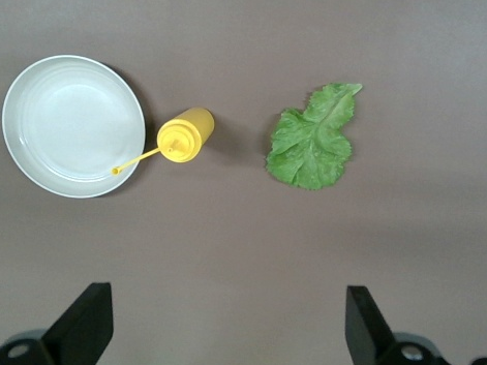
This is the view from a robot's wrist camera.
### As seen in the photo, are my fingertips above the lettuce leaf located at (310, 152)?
No.

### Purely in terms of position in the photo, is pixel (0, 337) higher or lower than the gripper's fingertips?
In the photo, pixel (0, 337) appears lower than the gripper's fingertips.

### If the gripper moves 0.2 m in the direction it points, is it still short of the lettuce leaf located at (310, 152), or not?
yes

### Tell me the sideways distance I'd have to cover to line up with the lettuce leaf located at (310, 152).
87 mm to the right, more or less.

